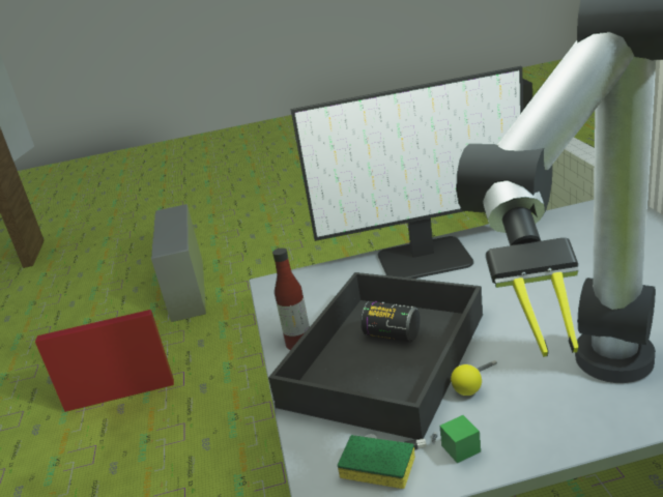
1. I'm wondering how far point (x=493, y=333) is from the monitor at (x=401, y=162).
My estimate is 0.46 metres.
2. Distance of the block at (x=460, y=438) relative to point (x=372, y=195)?
It comes to 0.70 metres.
3. need distance the ball at (x=466, y=380) to the bottle at (x=289, y=300)
0.40 metres
4. Estimate the real-world distance between point (x=399, y=425) and point (x=313, y=428).
0.17 metres or so.
5. Estimate the camera's range to the ball at (x=466, y=380).
It's 1.22 metres away.
6. Does point (x=597, y=126) sit beyond the 2 metres mark from the camera?
Nope.
7. depth of the bottle at (x=289, y=300)
Looks like 1.40 metres.
8. Can you estimate how far point (x=597, y=126) is from point (x=138, y=447)?
The distance is about 1.83 metres.
